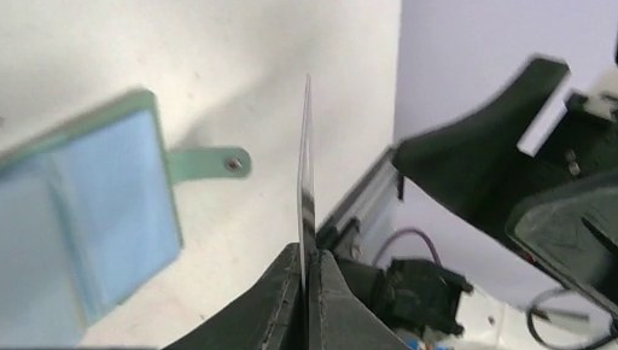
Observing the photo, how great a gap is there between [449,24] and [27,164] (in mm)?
600

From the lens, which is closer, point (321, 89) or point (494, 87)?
point (321, 89)

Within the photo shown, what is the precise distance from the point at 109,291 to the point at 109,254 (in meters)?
0.02

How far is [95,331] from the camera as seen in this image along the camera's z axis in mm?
280

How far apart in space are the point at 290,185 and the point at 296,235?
0.191ft

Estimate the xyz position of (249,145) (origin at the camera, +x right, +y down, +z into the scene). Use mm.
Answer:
(-44, -22, 394)

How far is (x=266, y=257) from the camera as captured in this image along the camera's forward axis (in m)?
0.45

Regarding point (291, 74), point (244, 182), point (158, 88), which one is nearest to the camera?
point (158, 88)

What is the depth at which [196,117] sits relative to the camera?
1.079 feet

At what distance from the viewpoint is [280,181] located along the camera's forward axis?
453 mm

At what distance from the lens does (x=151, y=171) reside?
292 mm

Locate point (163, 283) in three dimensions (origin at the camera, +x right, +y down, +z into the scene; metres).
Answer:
(-0.091, 0.068, 0.327)

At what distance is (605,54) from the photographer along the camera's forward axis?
2.075 ft

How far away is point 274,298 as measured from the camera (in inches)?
3.98

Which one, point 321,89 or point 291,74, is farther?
point 321,89

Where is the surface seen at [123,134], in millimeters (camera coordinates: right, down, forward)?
(-94, -20, 270)

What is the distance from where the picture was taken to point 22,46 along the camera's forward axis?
0.22 metres

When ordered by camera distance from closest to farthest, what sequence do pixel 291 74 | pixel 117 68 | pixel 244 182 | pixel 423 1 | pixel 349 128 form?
pixel 117 68 → pixel 244 182 → pixel 291 74 → pixel 349 128 → pixel 423 1

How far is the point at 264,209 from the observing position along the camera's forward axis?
1.422 ft

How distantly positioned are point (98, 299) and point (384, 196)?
0.54 meters

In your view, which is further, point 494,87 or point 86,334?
point 494,87

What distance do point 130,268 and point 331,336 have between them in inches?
9.02

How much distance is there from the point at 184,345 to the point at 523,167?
0.779ft
